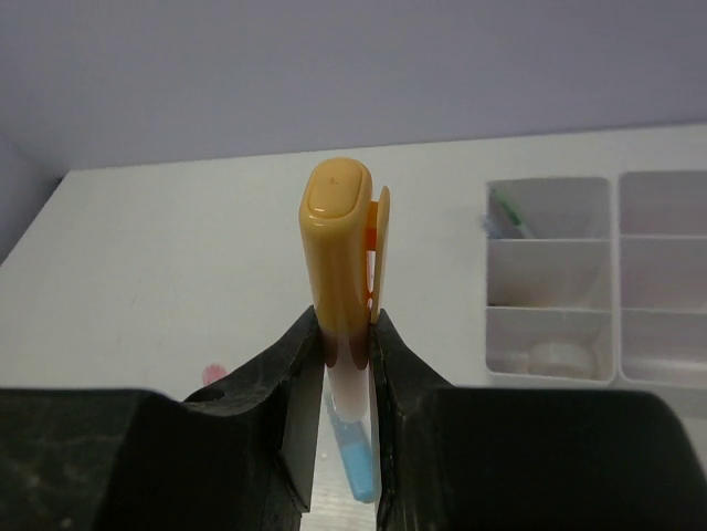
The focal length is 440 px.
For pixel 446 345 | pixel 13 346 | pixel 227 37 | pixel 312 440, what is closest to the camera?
pixel 312 440

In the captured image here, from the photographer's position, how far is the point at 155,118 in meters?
0.649

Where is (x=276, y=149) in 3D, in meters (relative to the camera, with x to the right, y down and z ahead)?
(-0.132, -0.172, 0.663)

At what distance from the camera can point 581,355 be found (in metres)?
0.362

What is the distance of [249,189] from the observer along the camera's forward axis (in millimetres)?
640

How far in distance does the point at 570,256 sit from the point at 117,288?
1.845 feet

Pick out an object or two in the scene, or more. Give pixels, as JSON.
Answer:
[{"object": "white ring", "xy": [549, 356]}]

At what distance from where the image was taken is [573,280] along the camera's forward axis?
37.8cm

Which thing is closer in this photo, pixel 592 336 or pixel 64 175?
pixel 592 336

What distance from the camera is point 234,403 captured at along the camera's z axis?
2.74 inches

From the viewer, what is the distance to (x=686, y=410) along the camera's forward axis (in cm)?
33.8

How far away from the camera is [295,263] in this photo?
0.538 meters

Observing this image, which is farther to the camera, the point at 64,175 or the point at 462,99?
the point at 64,175

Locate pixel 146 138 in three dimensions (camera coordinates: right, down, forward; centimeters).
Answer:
(-34.8, -19.8, 69.0)

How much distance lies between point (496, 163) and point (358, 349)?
48.2cm

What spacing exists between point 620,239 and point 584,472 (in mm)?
349

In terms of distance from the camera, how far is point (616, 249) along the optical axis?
32.3 centimetres

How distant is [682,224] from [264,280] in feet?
1.408
